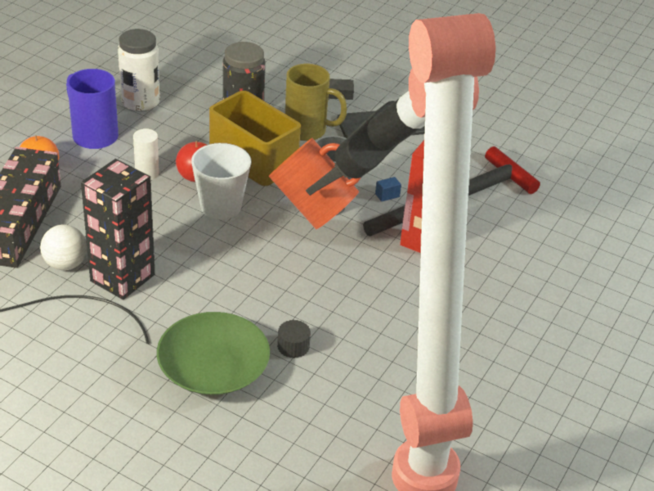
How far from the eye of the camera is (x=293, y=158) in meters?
1.697

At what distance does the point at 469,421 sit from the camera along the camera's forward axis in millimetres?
1391

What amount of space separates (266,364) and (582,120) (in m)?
0.854

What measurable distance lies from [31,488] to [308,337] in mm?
419

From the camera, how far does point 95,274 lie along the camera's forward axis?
1704 millimetres

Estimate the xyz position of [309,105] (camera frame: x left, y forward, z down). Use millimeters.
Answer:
(29, 1970, -234)

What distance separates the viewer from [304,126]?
78.68 inches

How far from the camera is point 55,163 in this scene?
183.5 centimetres

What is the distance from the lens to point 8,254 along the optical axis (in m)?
1.718

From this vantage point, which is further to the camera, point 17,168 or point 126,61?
point 126,61

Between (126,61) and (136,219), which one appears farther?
(126,61)

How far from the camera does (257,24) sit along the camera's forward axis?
2.299 metres

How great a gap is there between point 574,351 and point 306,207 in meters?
0.435

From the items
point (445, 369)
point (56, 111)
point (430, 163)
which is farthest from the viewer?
point (56, 111)

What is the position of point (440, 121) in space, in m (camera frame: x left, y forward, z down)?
(-0.116, 1.211, -0.127)

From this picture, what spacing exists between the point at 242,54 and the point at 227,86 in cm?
6.2

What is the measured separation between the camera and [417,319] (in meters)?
1.706
